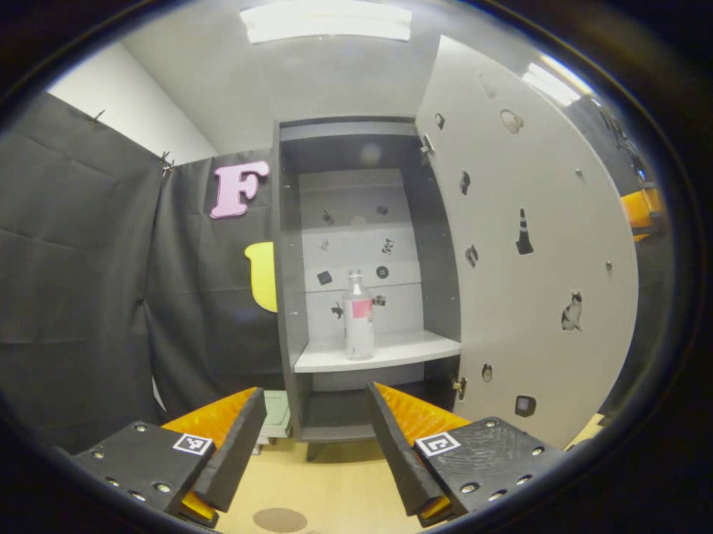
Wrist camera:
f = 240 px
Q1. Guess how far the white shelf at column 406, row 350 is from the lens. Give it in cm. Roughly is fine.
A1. 54 cm.

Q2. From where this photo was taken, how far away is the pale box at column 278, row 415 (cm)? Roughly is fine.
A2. 57 cm.

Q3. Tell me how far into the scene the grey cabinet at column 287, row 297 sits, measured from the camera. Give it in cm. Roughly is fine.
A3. 49 cm.

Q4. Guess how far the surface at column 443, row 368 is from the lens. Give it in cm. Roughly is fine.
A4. 60 cm.

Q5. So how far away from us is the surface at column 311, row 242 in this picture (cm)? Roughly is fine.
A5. 81 cm.

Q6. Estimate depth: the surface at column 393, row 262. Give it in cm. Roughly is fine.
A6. 81 cm.

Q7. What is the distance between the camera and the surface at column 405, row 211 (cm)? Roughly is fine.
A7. 85 cm.

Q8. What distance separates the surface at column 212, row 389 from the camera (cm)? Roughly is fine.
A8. 85 cm.

